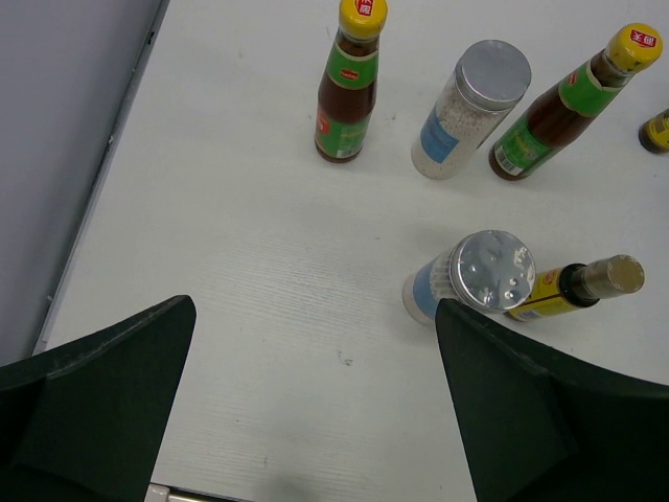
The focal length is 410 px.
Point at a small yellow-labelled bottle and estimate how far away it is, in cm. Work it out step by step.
Location: (570, 288)
Edge pixels: (568, 264), (579, 308)
Size in the image = √((579 − 568)² + (308 − 264)²) = 45 px
Physical size ≈ 3.5 cm
Distance from the camera = focal length × physical size / size in the image = 410 × 3.5 / 45 = 31.9 cm
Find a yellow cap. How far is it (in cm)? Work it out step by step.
Location: (361, 16)
Edge pixels: (340, 19), (385, 19)
Size in the image = 385 − 340 = 45 px
Physical size ≈ 2.9 cm
Distance from the camera = focal length × physical size / size in the image = 410 × 2.9 / 45 = 26.4 cm
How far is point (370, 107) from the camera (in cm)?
35.1
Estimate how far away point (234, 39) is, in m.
0.47
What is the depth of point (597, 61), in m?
0.30
